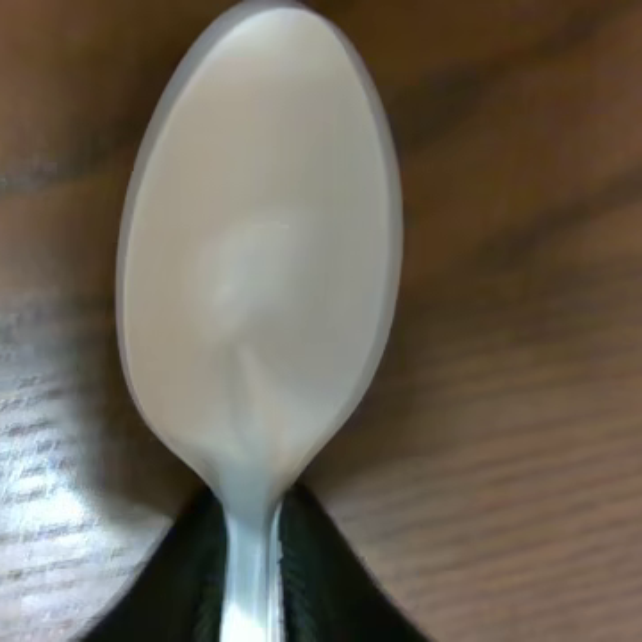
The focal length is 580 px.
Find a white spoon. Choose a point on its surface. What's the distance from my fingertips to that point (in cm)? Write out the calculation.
Where the fingertips would meet: at (241, 531), depth ≈ 9.5 cm
White spoon: at (261, 246), depth ≈ 8.5 cm
Forward = object depth − fingertip depth = 8.5 − 9.5 = -1.0 cm
Right of the fingertips ≈ 0.3 cm
Down from the fingertips ≈ -4.5 cm
Distance = √(forward² + right² + down²) = √((-1.0)² + 0.3² + (-4.5)²) = 4.6 cm
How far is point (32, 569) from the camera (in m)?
0.10
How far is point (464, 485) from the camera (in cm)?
9.9
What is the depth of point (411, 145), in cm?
8.4
